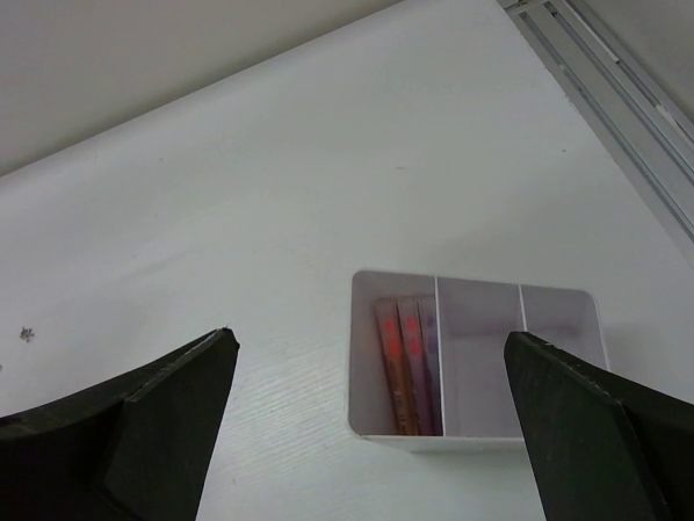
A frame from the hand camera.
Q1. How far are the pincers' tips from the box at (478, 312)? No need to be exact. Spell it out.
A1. eighteen centimetres

